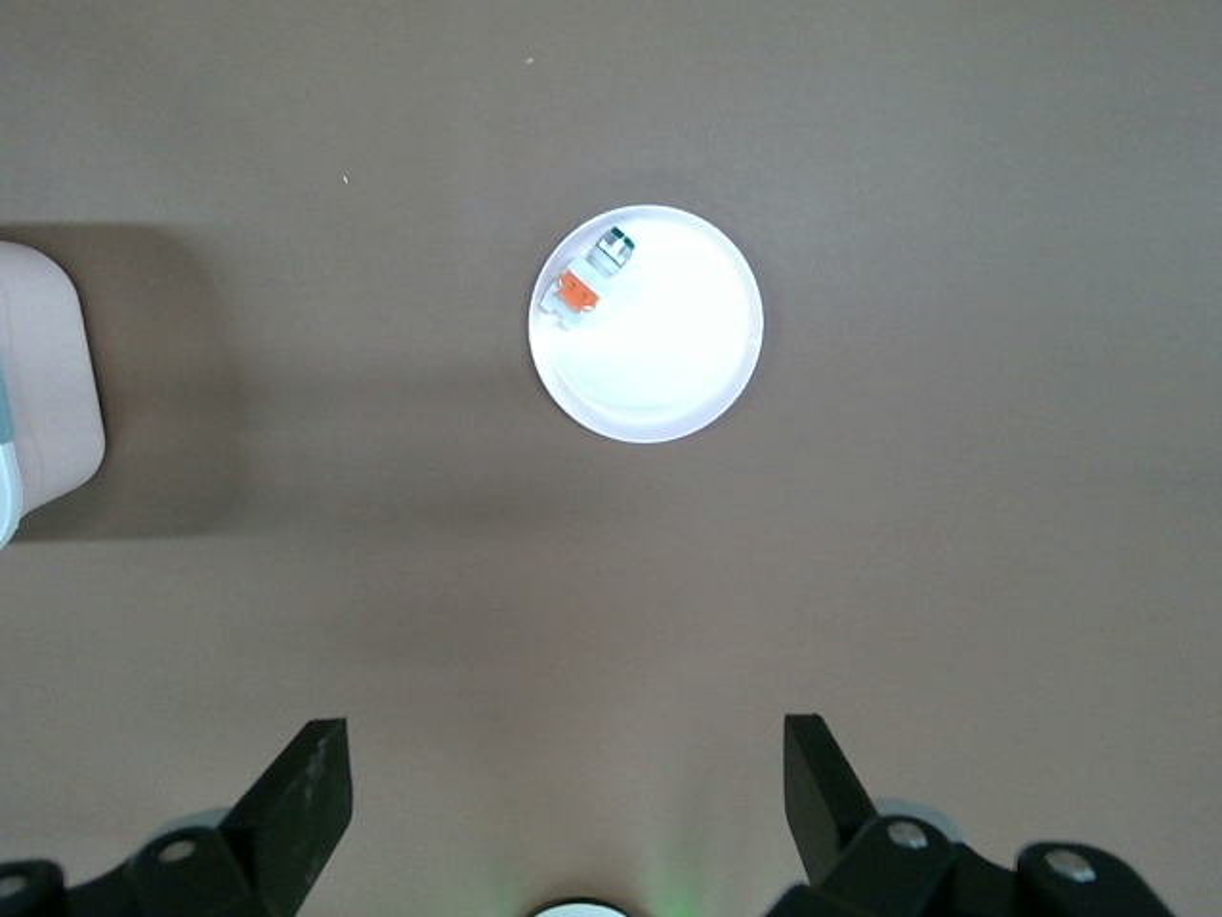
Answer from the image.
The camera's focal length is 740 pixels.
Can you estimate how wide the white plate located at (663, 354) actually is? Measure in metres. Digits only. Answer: 0.185
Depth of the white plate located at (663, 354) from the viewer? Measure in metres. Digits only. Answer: 0.602
